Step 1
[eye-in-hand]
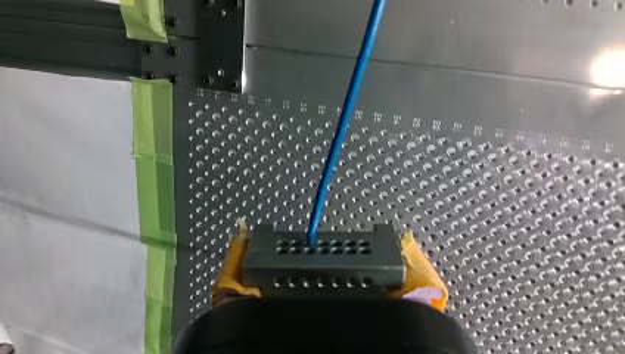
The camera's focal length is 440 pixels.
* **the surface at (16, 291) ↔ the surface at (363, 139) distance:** 23.3in
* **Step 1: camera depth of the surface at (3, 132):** 22.8in
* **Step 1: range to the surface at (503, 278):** 19.2in
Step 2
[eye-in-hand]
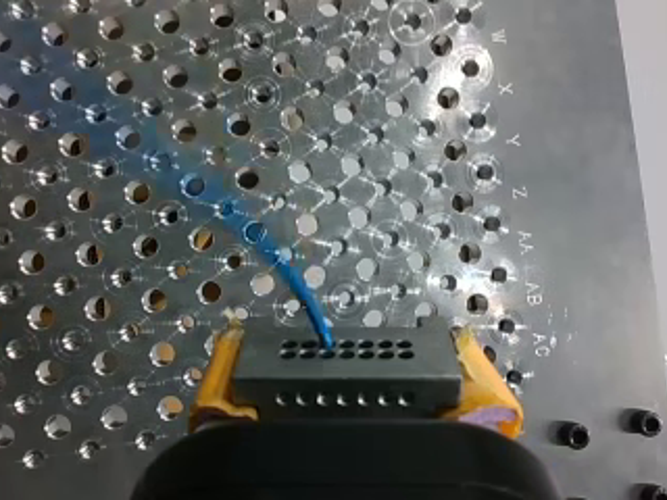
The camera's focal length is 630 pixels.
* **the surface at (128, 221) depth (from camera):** 9.0in
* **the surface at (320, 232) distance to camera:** 9.3in
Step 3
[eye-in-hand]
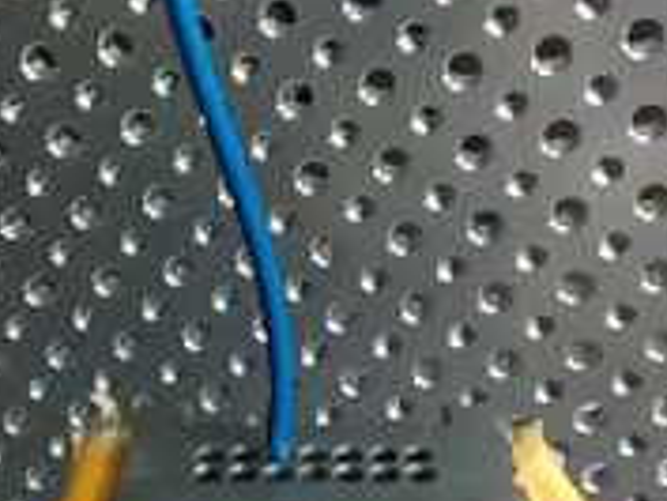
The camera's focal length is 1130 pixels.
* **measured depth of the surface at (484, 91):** 10.7in
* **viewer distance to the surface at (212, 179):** 11.3in
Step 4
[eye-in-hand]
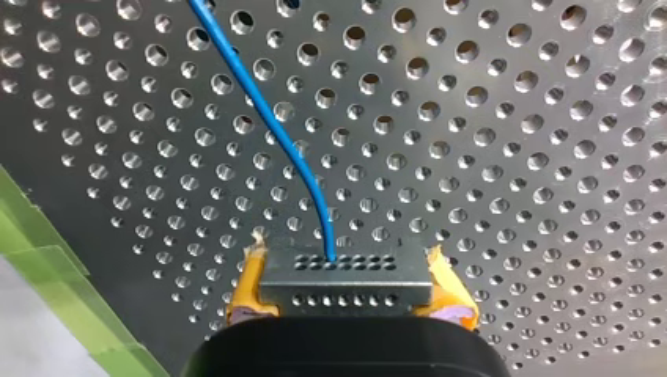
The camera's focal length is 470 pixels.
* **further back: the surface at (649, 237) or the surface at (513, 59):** The surface at (649, 237)
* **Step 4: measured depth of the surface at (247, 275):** 4.8in
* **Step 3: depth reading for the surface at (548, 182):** 11.0in
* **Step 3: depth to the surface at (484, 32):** 10.4in
